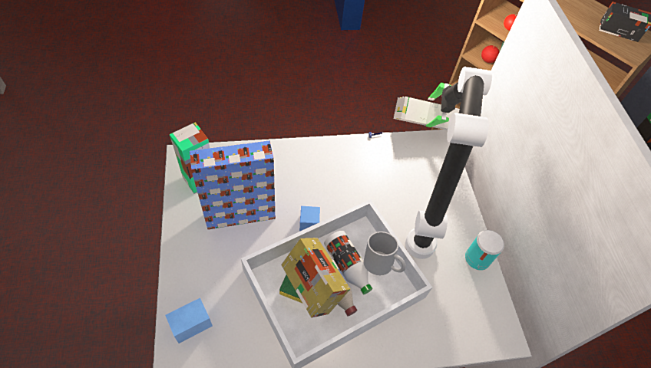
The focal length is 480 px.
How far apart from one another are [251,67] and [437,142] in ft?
4.45

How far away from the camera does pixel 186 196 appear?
1.43m

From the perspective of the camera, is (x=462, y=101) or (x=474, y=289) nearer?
(x=462, y=101)

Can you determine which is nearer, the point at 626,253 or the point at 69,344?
the point at 626,253

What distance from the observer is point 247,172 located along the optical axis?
1186 millimetres

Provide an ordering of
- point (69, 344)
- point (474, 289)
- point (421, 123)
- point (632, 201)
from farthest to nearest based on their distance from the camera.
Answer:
point (69, 344) > point (421, 123) > point (474, 289) > point (632, 201)

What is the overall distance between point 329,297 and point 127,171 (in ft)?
4.67

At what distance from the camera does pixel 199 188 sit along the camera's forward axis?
47.01 inches

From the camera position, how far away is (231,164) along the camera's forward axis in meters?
1.14

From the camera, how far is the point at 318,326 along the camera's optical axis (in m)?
1.24

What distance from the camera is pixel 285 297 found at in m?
1.27

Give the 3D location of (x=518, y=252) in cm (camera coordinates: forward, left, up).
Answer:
(137.0, -54.8, -19.5)

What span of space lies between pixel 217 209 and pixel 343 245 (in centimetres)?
35.1

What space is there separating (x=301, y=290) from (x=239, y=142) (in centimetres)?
57.7

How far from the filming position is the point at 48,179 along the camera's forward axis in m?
2.13

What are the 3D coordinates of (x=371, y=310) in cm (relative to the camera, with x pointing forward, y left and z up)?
(127.2, -12.0, -33.3)

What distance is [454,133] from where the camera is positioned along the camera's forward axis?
1.03 metres
